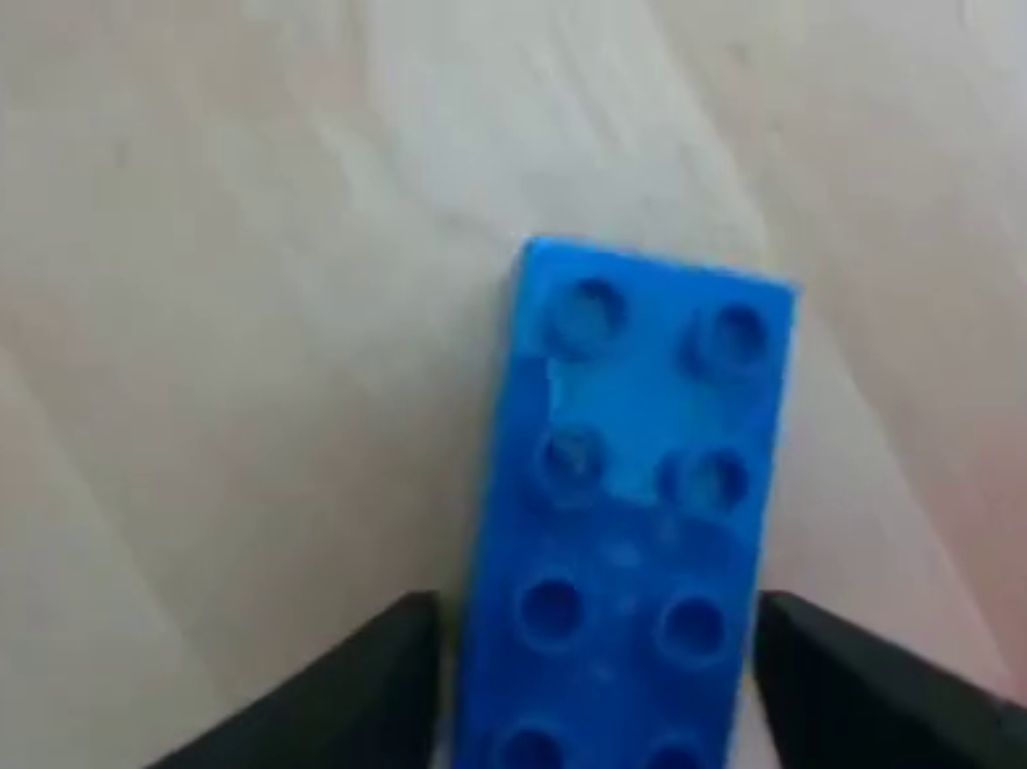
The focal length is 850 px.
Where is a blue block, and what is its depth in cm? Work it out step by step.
Location: (612, 588)
Edge pixels: (483, 519), (756, 560)
Size in pixels = √((756 - 483)² + (560 - 519)²) = 276 px
True size ≈ 3.0 cm
Depth = focal length × true size / size in pixels = 850 × 3.0 / 276 = 9.2 cm
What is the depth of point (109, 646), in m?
0.104
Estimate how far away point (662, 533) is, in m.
0.092
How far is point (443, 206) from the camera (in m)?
0.109
